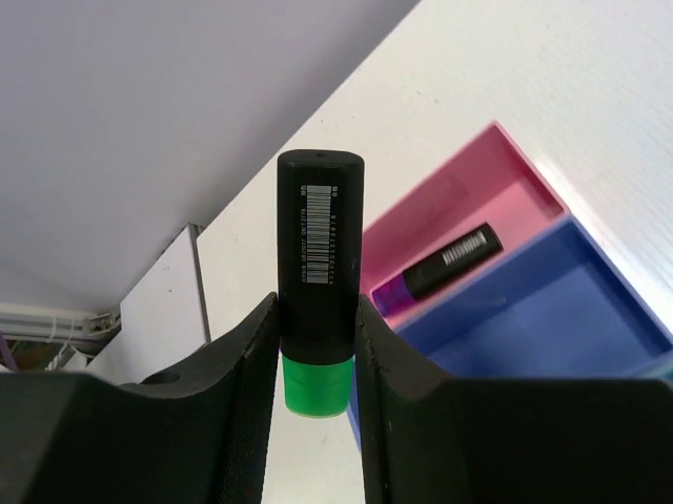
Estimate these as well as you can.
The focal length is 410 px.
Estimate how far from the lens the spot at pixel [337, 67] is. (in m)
The depth is 0.477 metres.

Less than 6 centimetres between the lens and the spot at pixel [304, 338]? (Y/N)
N.

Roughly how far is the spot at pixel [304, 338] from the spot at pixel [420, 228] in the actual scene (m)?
About 0.181 metres.

